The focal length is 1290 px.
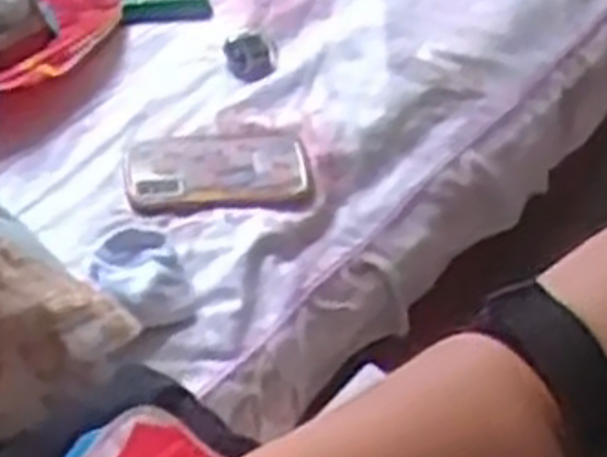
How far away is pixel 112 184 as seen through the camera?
1175mm

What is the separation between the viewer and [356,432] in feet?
1.26

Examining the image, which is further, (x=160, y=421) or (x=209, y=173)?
(x=209, y=173)

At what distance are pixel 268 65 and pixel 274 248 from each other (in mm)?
256

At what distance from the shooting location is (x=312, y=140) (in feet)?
4.10

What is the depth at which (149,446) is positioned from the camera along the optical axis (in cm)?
62.8

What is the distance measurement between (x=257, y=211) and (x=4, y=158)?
0.24 meters

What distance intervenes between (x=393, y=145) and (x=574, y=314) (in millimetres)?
867

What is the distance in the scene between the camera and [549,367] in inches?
15.97

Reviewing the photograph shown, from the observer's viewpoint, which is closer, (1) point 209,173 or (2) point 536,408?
(2) point 536,408

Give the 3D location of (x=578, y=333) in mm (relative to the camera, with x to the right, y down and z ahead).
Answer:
(85, 32, 411)

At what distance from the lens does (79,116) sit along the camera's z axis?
1231 millimetres

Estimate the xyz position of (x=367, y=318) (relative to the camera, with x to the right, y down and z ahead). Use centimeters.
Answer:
(5.8, 8.1, 118.0)

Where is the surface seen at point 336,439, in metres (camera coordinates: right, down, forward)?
(0.009, 0.062, 0.382)

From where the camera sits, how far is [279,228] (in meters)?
1.16

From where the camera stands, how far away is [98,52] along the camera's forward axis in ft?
4.29

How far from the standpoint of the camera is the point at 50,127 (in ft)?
4.00

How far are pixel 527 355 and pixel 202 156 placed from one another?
0.82 metres

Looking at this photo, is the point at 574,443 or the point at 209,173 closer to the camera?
the point at 574,443

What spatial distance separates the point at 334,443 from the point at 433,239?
0.91 m

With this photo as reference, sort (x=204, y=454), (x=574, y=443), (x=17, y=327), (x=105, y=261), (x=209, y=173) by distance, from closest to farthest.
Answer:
(x=574, y=443), (x=204, y=454), (x=17, y=327), (x=105, y=261), (x=209, y=173)

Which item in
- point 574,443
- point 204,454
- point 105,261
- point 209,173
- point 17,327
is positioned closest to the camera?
point 574,443

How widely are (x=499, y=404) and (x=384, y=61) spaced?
3.211 ft
